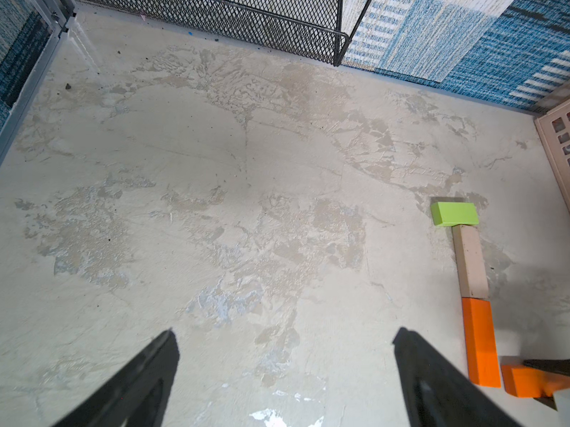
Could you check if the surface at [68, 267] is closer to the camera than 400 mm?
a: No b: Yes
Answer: b
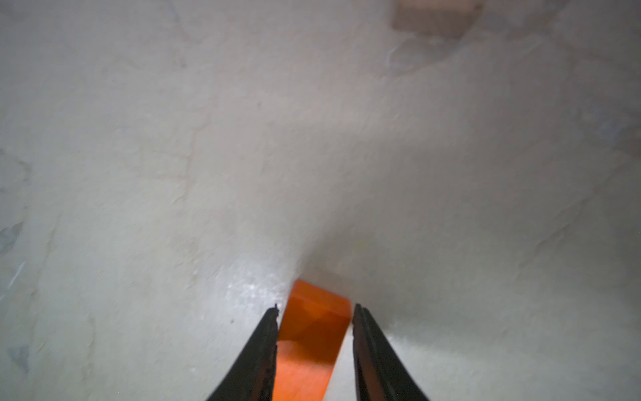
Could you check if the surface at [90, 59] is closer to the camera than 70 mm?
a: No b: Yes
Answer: a
